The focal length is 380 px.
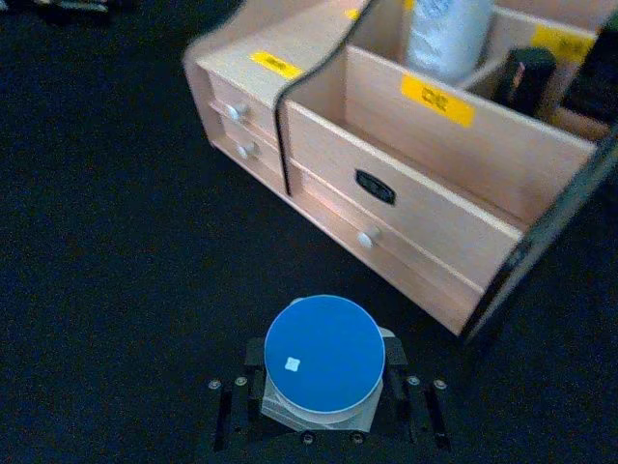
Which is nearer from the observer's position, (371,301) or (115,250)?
(371,301)

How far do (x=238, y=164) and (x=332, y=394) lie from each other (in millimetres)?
250

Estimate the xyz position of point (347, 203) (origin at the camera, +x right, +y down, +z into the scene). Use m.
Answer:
(0.028, -0.020, 0.261)

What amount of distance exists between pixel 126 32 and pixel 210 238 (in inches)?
16.80

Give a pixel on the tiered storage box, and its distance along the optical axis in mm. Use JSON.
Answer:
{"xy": [406, 193], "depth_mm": 204}

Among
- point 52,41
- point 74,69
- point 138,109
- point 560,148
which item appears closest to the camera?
point 560,148

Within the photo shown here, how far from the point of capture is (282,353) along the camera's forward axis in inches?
5.73

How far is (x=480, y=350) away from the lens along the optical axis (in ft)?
0.73

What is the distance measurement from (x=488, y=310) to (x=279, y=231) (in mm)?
158

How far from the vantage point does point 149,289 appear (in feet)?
0.88

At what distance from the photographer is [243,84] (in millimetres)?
274

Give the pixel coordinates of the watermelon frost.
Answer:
[323, 353]

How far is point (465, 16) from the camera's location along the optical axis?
20.5 cm

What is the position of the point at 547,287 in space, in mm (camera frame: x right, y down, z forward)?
(157, 36, 245)

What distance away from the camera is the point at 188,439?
208 mm

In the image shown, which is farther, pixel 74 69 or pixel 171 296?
pixel 74 69

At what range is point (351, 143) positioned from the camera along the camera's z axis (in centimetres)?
21.4

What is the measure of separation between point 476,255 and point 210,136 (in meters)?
0.26

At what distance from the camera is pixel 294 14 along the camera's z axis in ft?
1.12
